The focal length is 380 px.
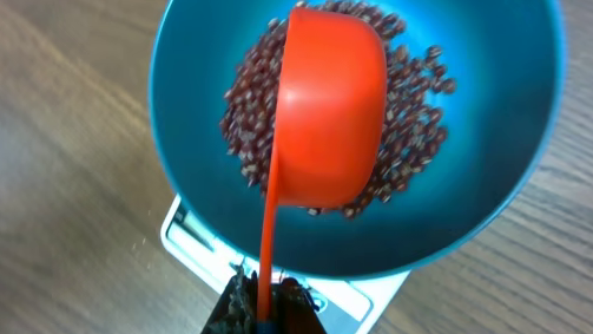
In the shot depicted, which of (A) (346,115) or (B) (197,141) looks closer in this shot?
(A) (346,115)

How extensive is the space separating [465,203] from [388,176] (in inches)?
1.85

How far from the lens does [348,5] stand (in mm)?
211

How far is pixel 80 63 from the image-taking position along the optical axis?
32.0cm

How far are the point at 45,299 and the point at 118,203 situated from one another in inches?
4.50

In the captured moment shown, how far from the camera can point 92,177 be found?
1.021ft

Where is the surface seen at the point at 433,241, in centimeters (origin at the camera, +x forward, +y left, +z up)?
(15.3, -5.3, -2.9)

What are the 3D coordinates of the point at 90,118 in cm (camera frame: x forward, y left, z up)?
(31.4, 17.6, 4.1)

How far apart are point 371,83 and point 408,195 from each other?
101 millimetres

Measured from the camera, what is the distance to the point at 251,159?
21.3 cm

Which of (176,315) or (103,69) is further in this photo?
(103,69)

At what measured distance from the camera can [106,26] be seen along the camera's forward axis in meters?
0.313

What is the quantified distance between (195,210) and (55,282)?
23.4 cm

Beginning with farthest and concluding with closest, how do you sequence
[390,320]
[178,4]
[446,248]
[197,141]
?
[390,320]
[197,141]
[178,4]
[446,248]

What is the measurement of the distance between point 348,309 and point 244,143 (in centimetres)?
11.5

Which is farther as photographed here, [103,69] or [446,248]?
[103,69]

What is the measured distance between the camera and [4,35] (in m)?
0.348

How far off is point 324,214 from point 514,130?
3.89 inches

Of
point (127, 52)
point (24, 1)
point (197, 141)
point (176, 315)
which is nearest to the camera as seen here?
point (197, 141)

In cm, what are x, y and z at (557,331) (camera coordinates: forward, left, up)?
(21.9, -14.2, -9.0)

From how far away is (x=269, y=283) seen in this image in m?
0.080

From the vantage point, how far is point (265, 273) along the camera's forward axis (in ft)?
0.269

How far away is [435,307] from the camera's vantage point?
23.6 cm
